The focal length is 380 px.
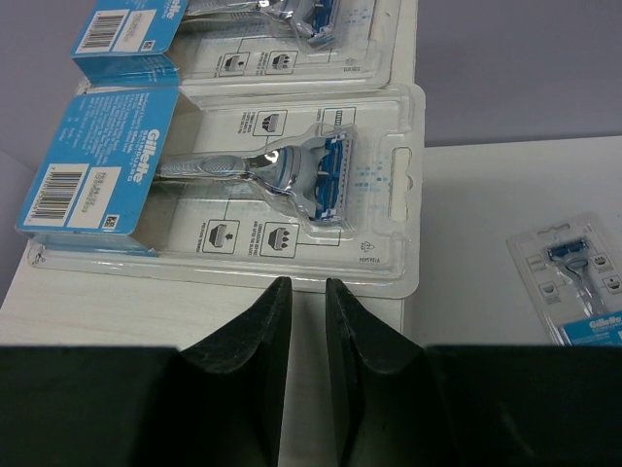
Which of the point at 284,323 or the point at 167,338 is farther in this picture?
the point at 167,338

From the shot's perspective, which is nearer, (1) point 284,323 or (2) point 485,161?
(1) point 284,323

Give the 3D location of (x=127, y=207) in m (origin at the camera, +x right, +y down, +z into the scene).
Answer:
(-0.078, -0.010, 0.163)

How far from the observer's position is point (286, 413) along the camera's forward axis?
0.138 meters

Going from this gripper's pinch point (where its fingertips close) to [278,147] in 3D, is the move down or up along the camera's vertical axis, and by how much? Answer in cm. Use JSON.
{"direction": "up", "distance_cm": 5.8}

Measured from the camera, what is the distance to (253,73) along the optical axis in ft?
0.651

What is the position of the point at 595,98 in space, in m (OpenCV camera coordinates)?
(0.334, -0.156, 0.441)

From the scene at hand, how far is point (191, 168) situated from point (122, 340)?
8.1 cm

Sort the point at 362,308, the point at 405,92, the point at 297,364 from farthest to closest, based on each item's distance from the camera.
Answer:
the point at 405,92 > the point at 297,364 > the point at 362,308

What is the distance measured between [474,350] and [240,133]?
6.71 inches

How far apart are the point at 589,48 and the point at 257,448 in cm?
48.0

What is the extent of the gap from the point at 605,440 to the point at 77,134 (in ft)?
0.732

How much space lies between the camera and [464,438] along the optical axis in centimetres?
2.9

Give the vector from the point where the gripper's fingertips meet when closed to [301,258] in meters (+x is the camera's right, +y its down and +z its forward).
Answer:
(0.000, -0.008, 0.009)

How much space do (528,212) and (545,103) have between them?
0.437 feet

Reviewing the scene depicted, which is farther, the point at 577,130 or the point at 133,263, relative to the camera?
the point at 577,130

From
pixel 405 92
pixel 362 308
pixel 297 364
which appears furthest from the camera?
pixel 405 92

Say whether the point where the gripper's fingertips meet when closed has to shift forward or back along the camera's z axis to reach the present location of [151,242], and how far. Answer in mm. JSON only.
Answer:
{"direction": "forward", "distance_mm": 26}

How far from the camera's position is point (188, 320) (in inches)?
6.35

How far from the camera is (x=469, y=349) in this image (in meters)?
0.034

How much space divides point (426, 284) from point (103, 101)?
405mm

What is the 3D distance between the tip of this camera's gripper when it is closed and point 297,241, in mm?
19

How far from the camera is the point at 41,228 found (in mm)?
170

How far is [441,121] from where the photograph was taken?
20.00 inches

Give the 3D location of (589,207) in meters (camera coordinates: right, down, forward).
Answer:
(0.346, -0.030, 0.467)

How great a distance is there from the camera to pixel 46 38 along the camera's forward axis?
0.433 m

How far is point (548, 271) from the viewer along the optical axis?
447 millimetres
